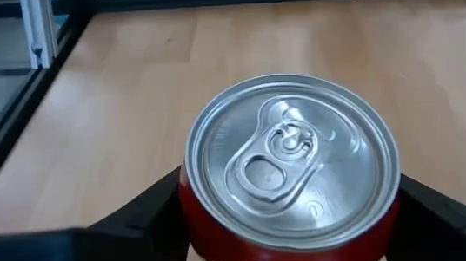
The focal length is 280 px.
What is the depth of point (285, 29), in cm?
32.0
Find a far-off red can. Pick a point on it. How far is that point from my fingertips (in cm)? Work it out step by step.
Where the fingertips would meet: at (280, 178), depth ≈ 10.9 cm
Far-off red can: at (291, 173), depth ≈ 7.3 cm
Forward = object depth - fingertip depth = 7.3 - 10.9 = -3.6 cm
Right of the fingertips ≈ -0.1 cm
Down from the fingertips ≈ -0.7 cm
Distance = √(forward² + right² + down²) = √((-3.6)² + (-0.1)² + (-0.7)²) = 3.7 cm
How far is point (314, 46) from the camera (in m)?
0.298
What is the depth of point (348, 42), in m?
0.299
